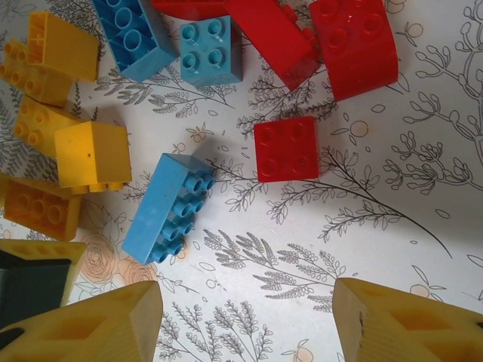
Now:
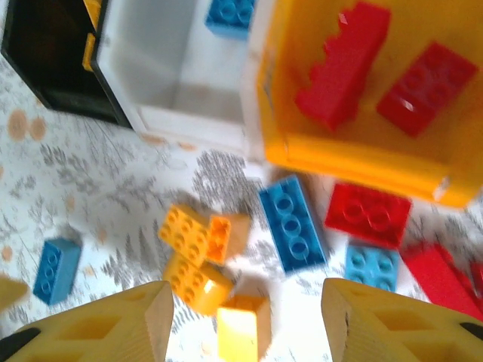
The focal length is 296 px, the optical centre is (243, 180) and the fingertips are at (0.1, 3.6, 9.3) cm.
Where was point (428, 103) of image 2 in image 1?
out of view
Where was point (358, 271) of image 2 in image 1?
[192, 46]
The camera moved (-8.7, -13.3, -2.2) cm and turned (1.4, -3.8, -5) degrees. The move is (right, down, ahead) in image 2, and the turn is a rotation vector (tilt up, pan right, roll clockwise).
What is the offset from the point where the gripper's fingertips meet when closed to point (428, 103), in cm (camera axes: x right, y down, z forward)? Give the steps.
In image 1: out of view, so can't triangulate
Estimated depth ≈ 17.7 cm
Right of the camera ≈ 11.2 cm
Down from the camera ≈ -4.7 cm
From the fingertips = (right, down, depth) − fingertips = (11.2, -4.7, 17.7) − (0.1, 3.6, 9.3) = (11.1, -8.3, 8.4) cm
Between the fingers? no
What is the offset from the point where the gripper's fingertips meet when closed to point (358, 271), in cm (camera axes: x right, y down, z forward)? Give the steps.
In image 1: (192, 46)
Lens distortion: small
Corrected for the turn = (192, 46) rotated by (-1.4, 3.8, 5) degrees = (224, 53)
Disparity in y = 53 − 271 = -218 px
Pixels from centre = 53 − 180 = -127 px
Depth = (focal length × move down − pixels from centre × move ahead) ÷ disparity = (296 × (-13.3) − (-127) × (-2.2)) ÷ (-218) = (-3936.8 − 279.4) ÷ (-218) = -4216.2 ÷ (-218) = 19.3 cm
Right of the camera = (x − centre x) × depth ÷ focal length = (358 − 243) × 19.3 ÷ 296 = 7.5 cm
Down from the camera = (y − centre y) × depth ÷ focal length = (271 − 180) × 19.3 ÷ 296 = 5.9 cm
From the fingertips = (right, down, depth) − fingertips = (7.5, 5.9, 19.3) − (0.1, 3.6, 9.3) = (7.4, 2.3, 10.0) cm
Between the fingers? no
